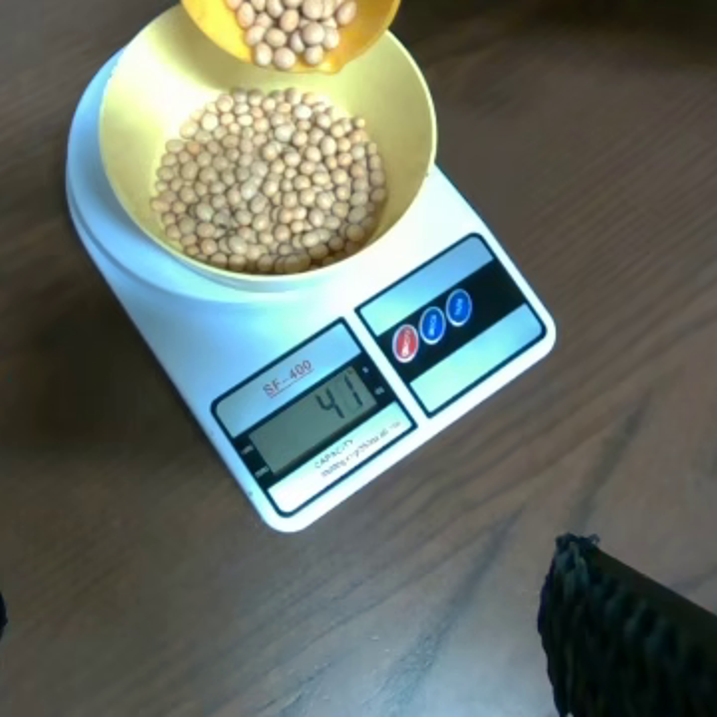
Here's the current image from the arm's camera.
Which way is the display at (317,417) from the gripper, left or right?
Answer:
right
Would the display at (317,417) remain out ahead of the end effector after it moves 390 millimeters forward? Return a boolean.
Answer:
false
